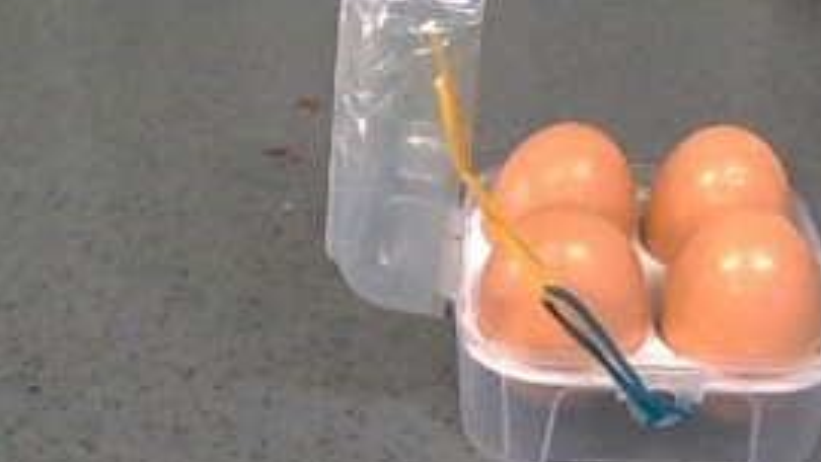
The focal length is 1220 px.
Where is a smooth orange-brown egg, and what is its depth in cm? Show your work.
Location: (567, 165)
Opposite edges: (506, 165), (633, 181)
Size in the image = sqrt((633 - 506)^2 + (181 - 165)^2) = 128 px
Physical size ≈ 3.5 cm
Distance = focal length * physical size / size in the image = 1220 * 3.5 / 128 = 33.4 cm
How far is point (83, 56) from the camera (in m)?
0.53
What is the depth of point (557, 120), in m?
0.49
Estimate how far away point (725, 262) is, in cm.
29.2
